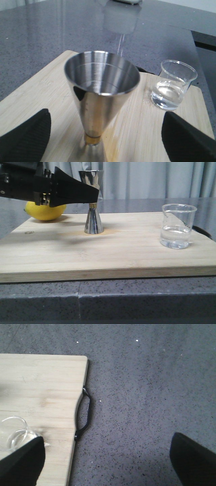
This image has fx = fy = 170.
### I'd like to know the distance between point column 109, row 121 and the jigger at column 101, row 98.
3.6 centimetres.

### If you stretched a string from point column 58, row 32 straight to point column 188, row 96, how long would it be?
36.9 centimetres.

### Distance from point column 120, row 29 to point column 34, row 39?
28.2 centimetres.

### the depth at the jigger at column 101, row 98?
9.4 centimetres.

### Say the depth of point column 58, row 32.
47.3 centimetres.

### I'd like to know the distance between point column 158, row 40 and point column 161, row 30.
10.9 centimetres.

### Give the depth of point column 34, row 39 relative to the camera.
41.4 centimetres.

